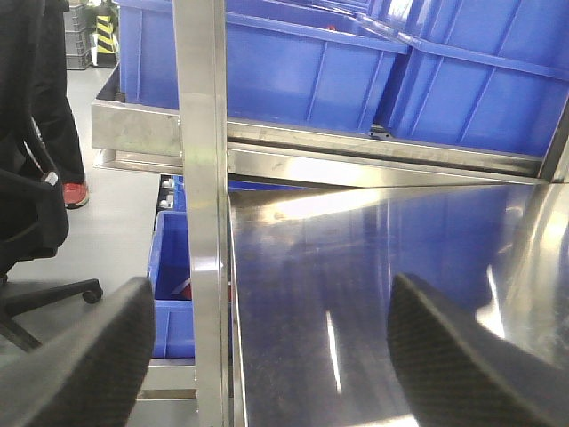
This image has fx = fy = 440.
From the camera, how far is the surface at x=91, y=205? ~216.1 cm
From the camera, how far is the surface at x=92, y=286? ~151.8 cm
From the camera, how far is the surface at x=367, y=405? ~35.3 cm
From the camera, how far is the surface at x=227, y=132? ~68.0 cm
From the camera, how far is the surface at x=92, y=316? ~9.3 cm
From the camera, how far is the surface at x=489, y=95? ~76.2 cm
